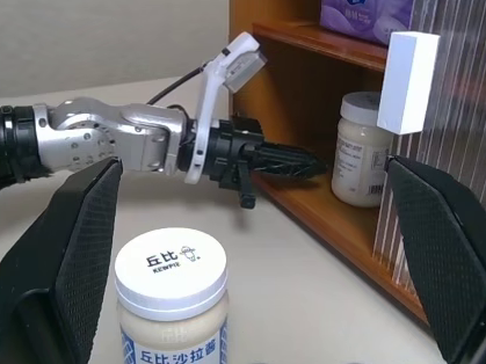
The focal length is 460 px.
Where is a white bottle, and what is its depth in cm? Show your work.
Location: (364, 145)
Edge pixels: (357, 205), (369, 92)
Apparent span = sqrt((369 - 357)^2 + (205 - 92)^2) = 114 px
Real span: about 9.1 cm
Depth = focal length * real span / apparent span = 460 * 9.1 / 114 = 36.7 cm
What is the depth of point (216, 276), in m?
0.199
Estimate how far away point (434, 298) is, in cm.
8.4
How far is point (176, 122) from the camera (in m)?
0.362
